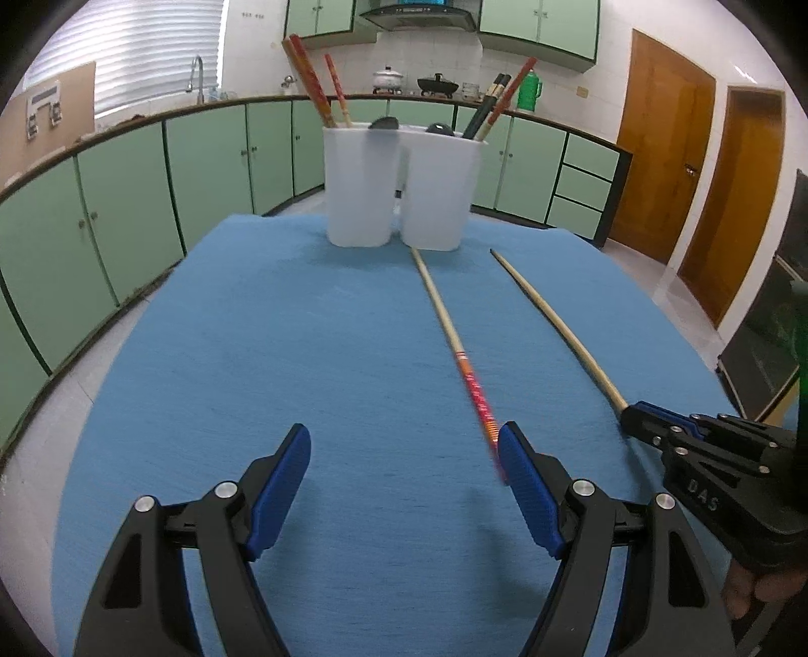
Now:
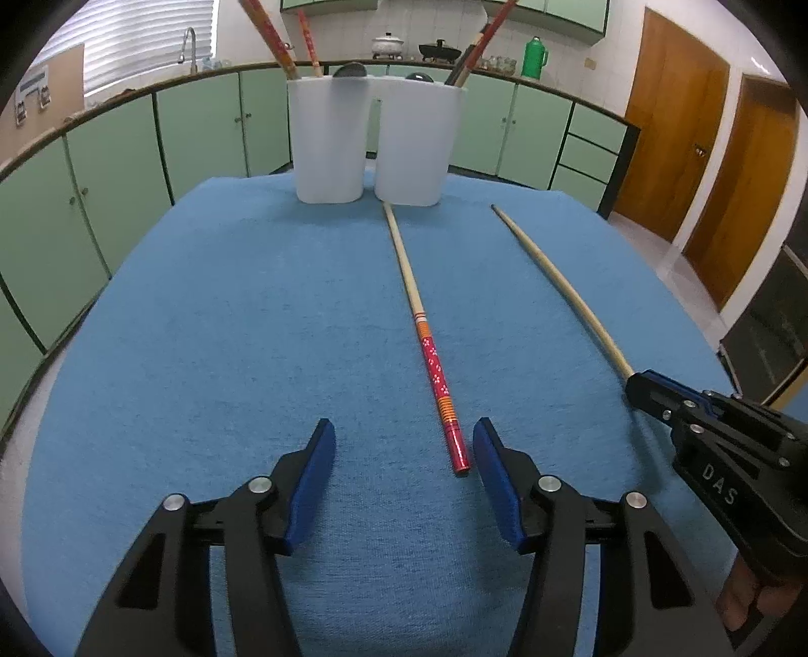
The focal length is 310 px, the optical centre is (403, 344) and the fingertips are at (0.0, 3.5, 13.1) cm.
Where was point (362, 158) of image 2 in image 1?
[391, 205]
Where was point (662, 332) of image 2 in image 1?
[658, 360]
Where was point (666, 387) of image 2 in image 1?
[656, 416]
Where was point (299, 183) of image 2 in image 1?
[330, 227]
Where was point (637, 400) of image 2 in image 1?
[630, 429]
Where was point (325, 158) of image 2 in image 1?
[358, 204]
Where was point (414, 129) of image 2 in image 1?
[440, 180]
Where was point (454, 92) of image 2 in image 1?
[476, 146]
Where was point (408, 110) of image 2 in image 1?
[436, 163]
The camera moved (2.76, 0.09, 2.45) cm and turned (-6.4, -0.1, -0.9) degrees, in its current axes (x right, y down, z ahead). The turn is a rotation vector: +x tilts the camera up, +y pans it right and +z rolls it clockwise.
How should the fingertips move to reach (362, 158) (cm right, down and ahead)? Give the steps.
Match in image 1: (391, 205)
Lens distortion: too large to triangulate
Depth by eye ≈ 23.9 cm
Right of the camera ≈ -3.7 cm
Down from the camera ≈ -16.5 cm
Offset = (right, down, depth) − fingertips = (-3.7, -16.5, 23.9) − (0.0, 3.5, 13.1) = (-3.7, -20.0, 10.8) cm
Would closing now pinch that exact spot? no
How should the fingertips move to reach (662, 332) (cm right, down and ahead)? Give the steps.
Match in image 1: (658, 360)
Lens distortion: too large to triangulate
Depth by eye ≈ 19.7 cm
Right of the camera ≈ 22.3 cm
Down from the camera ≈ -1.0 cm
Offset = (right, down, depth) − fingertips = (22.3, -1.0, 19.7) − (0.0, 3.5, 13.1) = (22.3, -4.5, 6.6) cm
Would closing now pinch that exact spot? no
